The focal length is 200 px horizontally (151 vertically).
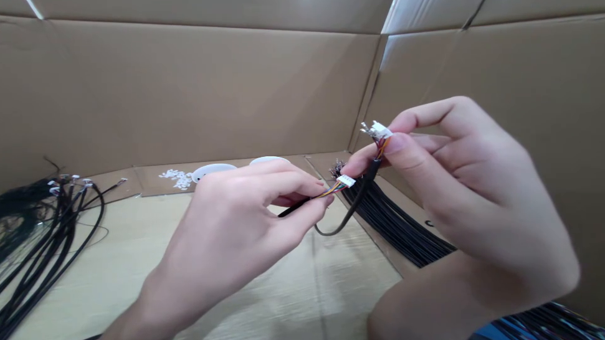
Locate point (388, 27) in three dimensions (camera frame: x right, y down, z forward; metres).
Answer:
(0.206, -0.465, 0.507)

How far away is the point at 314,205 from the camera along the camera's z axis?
145mm

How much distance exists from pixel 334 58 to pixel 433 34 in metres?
0.218

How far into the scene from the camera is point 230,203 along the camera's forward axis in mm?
95

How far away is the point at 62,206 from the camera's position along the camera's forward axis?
391 mm

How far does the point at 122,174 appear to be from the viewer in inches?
20.71

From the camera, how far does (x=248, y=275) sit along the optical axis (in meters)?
0.103

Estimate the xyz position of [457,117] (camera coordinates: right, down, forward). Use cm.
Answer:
(7.7, -3.6, 11.1)

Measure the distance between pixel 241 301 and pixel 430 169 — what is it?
0.350 m

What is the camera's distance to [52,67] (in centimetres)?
34.3

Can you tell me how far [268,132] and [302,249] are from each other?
0.438 metres

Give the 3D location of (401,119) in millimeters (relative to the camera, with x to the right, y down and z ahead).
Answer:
(57, -40, 125)

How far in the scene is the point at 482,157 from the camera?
0.344 ft

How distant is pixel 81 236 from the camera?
0.345 meters

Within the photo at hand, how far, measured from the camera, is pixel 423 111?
0.119 meters
